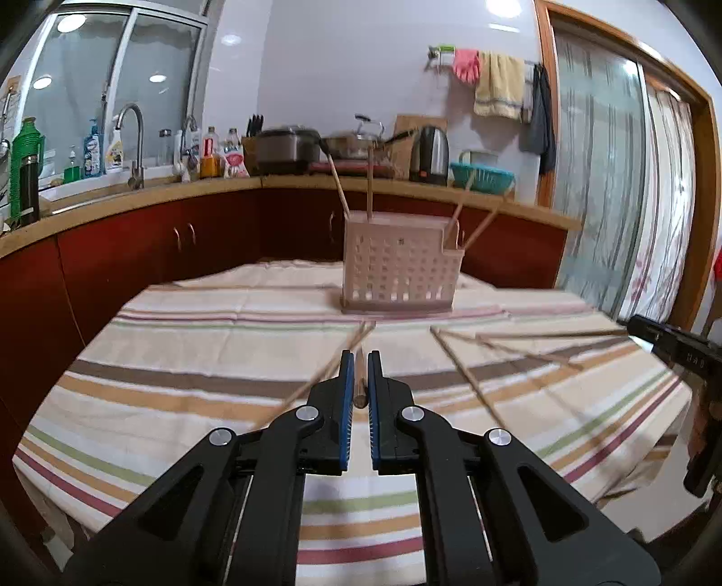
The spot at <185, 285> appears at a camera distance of 19 in.
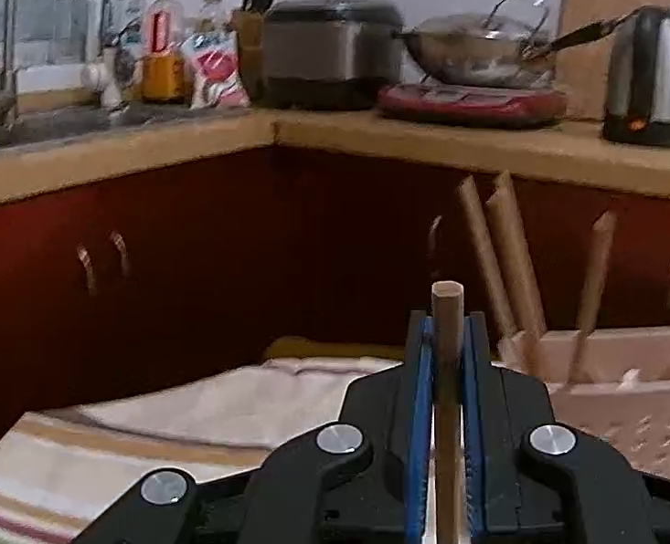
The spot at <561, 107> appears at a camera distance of 39 in.
